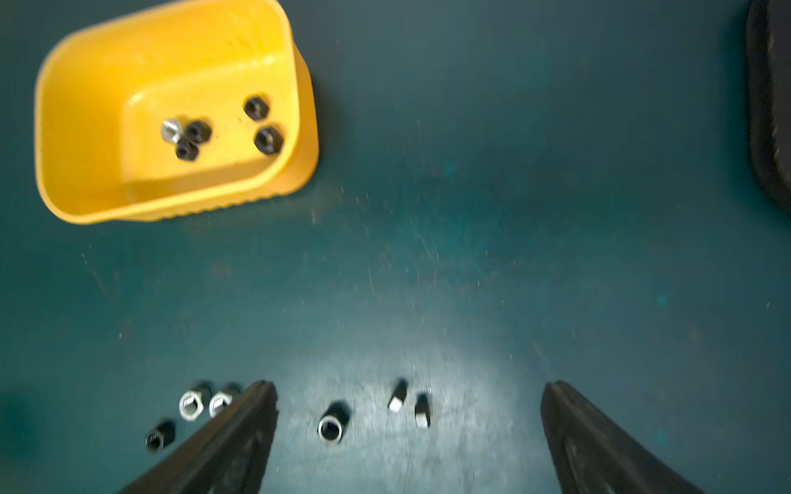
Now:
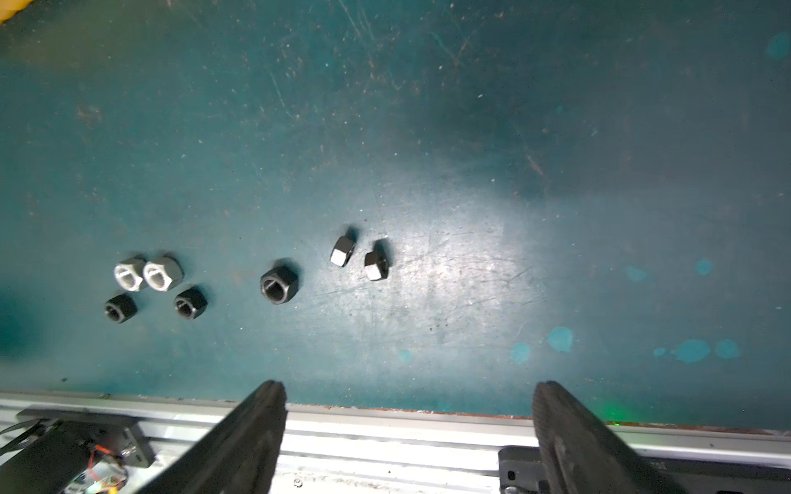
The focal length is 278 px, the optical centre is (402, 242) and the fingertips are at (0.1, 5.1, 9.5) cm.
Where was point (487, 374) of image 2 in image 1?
out of view
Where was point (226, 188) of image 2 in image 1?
[310, 338]
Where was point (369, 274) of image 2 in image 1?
[419, 421]
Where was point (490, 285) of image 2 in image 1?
[510, 441]
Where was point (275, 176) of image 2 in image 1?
[352, 334]
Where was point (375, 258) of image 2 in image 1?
[424, 408]
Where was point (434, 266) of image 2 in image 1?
[466, 419]
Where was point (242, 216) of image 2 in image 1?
[317, 361]
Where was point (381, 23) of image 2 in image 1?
[444, 254]
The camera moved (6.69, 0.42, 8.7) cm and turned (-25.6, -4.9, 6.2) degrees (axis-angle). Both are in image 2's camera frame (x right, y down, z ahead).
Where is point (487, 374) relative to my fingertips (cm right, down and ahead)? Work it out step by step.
In image 1: out of view, so can't triangulate
Estimated depth ~ 20.6 cm
Right of the camera ~ 6.3 cm
Down from the camera ~ 9.2 cm
From the fingertips = (right, down, depth) - fingertips = (6.3, 9.2, 20.6) - (0.1, 5.1, 9.5) = (6.2, 4.1, 11.1) cm
Between the fingers? no
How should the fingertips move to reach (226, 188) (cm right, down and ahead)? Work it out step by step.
In image 1: (310, 338)
Lens distortion: small
With the camera's turn undone = (310, 338) rotated by (25.6, 4.9, -6.2) degrees = (344, 217)
Disparity in x = 344 - 226 = 118 px
Pixels from centre = 344 - 402 = -58 px
Depth = (focal length * move right - pixels from centre * move ahead) / disparity = (278 * 6.69 - (-58) * 8.7) / 118 = (1859.82 - (-504.6)) / 118 = 2364.42 / 118 = 20.0 cm
Right of the camera ~ -12.7 cm
Down from the camera ~ -3.6 cm
From the fingertips = (right, down, depth) - fingertips = (-12.7, -3.6, 20.0) - (0.1, 5.1, 9.5) = (-12.8, -8.7, 10.5) cm
Between the fingers? no
